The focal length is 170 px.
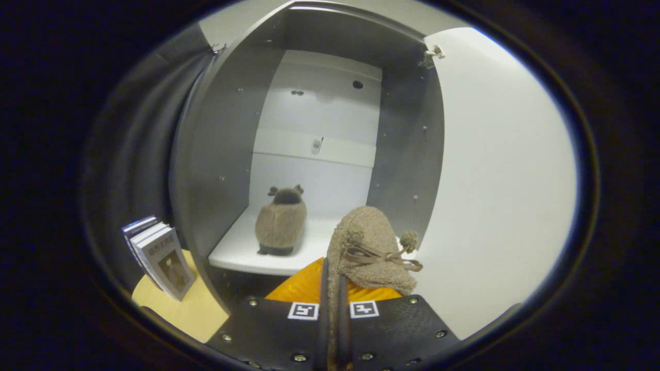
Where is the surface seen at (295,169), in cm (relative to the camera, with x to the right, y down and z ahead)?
(-10.4, -6.9, 43.4)

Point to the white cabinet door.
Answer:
(495,181)

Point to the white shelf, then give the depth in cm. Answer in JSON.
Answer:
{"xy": [243, 252], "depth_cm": 18.6}

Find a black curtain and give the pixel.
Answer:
(134, 144)

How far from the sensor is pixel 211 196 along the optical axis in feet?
0.604

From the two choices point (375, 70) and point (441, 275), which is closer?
point (441, 275)

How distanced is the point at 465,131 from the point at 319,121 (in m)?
0.363

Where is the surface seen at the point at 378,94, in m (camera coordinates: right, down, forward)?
(0.145, -0.373, 0.457)

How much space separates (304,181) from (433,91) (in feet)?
1.321

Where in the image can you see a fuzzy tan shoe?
(369, 247)

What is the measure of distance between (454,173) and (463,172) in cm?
1.8

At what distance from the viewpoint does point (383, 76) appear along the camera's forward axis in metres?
0.438

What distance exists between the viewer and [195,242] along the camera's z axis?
137 millimetres

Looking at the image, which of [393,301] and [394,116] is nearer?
[393,301]

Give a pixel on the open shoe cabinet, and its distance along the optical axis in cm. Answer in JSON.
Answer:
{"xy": [227, 155], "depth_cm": 22.5}

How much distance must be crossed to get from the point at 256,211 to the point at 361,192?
0.301m

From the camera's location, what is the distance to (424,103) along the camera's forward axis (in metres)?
0.271

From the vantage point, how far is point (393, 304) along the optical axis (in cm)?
6.2

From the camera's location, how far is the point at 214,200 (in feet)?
0.645

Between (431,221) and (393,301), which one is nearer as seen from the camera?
(393,301)

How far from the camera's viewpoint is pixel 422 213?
27.5 centimetres

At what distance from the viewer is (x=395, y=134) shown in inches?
15.29
